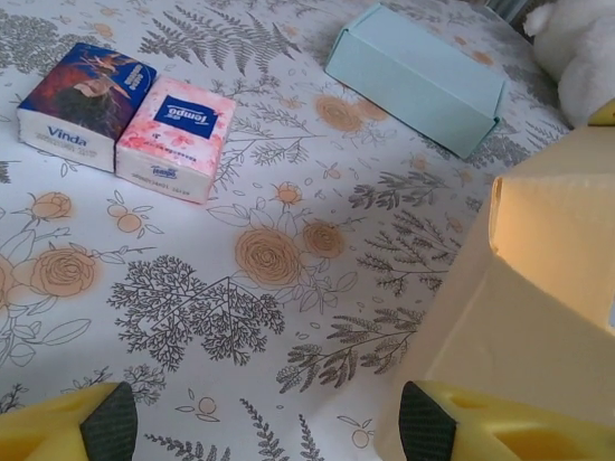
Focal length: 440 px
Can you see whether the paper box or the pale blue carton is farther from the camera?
the pale blue carton
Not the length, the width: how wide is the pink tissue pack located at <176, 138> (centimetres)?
5.2 cm
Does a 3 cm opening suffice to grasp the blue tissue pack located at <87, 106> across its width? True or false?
false
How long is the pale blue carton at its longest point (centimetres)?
15.0 cm
